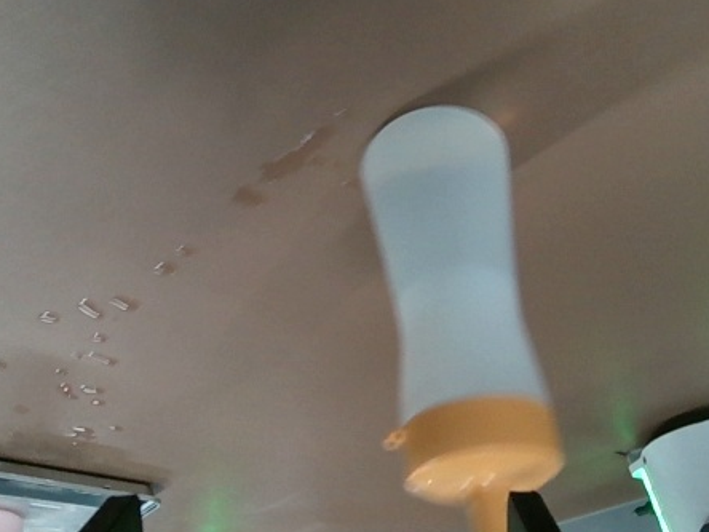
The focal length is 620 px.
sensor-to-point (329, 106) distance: 278 millimetres.
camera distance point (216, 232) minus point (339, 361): -124 millimetres.
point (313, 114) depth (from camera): 280 millimetres.
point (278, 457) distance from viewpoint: 625 millimetres.
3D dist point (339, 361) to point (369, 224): 158 millimetres.
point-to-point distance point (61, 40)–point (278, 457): 474 millimetres.
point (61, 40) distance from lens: 247 millimetres.
